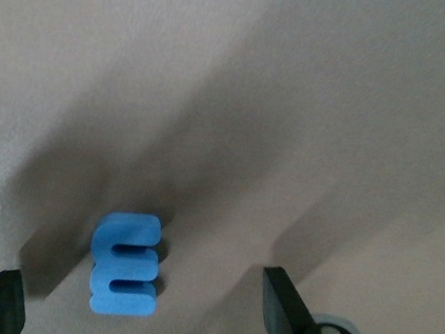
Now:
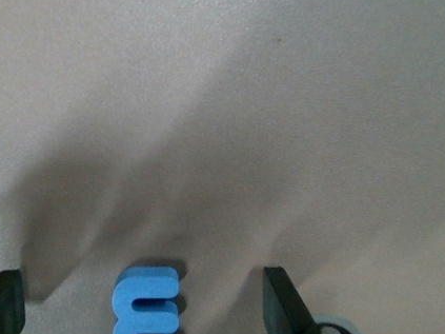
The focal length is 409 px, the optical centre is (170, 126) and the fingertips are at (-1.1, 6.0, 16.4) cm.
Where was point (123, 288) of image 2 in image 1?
[102, 232]
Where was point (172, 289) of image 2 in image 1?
[153, 236]
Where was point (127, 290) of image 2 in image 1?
[107, 235]
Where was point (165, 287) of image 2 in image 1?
[146, 234]
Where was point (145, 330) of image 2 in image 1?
[123, 276]
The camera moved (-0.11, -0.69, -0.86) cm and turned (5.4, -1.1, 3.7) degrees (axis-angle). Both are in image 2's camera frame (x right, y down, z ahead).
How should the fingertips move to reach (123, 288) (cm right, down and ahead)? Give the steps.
Same point in image 1: (102, 232)
Lens distortion: small
Without the rotation = (102, 232) rotated by (-5.4, 1.1, -3.7) degrees = (117, 278)
Parallax in y = 278 − 288 = -10 px
Pixels from centre = 278 − 126 = 152 px
Depth = (focal length × move down − pixels from centre × move ahead) / parallax = (409 × (-0.69) − 152 × (-0.86)) / (-10) = (-282.21 − (-130.72)) / (-10) = -151.49 / (-10) = 15.1 cm
Right of the camera = (x − centre x) × depth / focal length = (123 − 170) × 15.1 / 409 = -1.7 cm
Down from the camera = (y − centre y) × depth / focal length = (288 − 126) × 15.1 / 409 = 6.0 cm
Offset = (right, down, depth) − fingertips = (-1.7, 6.0, 15.1) − (-1.1, 6.0, 16.4) = (-0.6, 0.0, -1.3) cm
Between the fingers? yes
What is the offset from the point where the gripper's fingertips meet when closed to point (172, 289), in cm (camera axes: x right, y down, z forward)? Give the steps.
Same point in image 1: (153, 236)
Lens distortion: small
Without the rotation = (153, 236) rotated by (-5.4, 1.1, -3.7) degrees = (169, 279)
Parallax in y = 279 − 289 = -10 px
Pixels from centre = 279 − 126 = 153 px
Depth = (focal length × move down − pixels from centre × move ahead) / parallax = (409 × (-0.69) − 153 × (-0.86)) / (-10) = (-282.21 − (-131.58)) / (-10) = -150.63 / (-10) = 15.1 cm
Right of the camera = (x − centre x) × depth / focal length = (172 − 170) × 15.1 / 409 = 0.1 cm
Down from the camera = (y − centre y) × depth / focal length = (289 − 126) × 15.1 / 409 = 6.0 cm
Offset = (right, down, depth) − fingertips = (0.1, 6.0, 15.1) − (-1.1, 6.0, 16.4) = (1.2, 0.0, -1.3) cm
Between the fingers? yes
